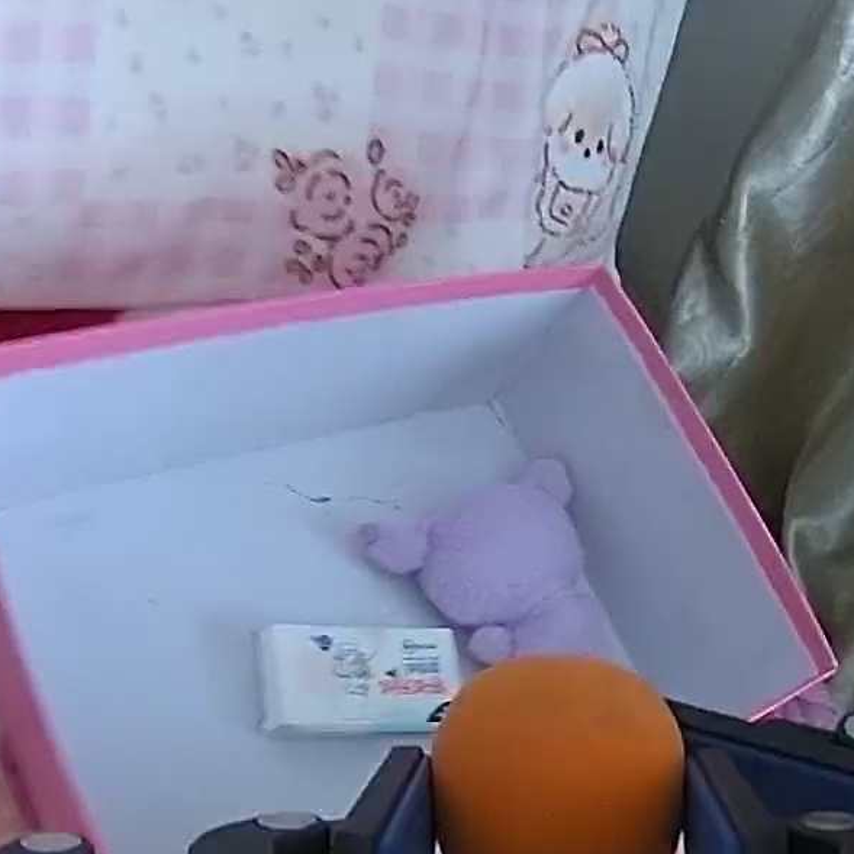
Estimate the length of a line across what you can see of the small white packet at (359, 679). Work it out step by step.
Real span: about 4.3 cm
Endpoints: (358, 736), (360, 627)
Span in the image = sqrt((360 - 358)^2 + (736 - 627)^2) = 109 px
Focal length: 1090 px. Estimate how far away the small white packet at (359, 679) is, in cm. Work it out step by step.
Depth = focal length * real span / span in the image = 1090 * 4.3 / 109 = 43.0 cm
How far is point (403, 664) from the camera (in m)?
0.426
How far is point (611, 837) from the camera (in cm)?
13.8
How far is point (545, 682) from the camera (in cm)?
14.7
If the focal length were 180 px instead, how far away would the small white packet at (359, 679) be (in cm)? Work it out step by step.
Depth = focal length * real span / span in the image = 180 * 4.3 / 109 = 7.1 cm
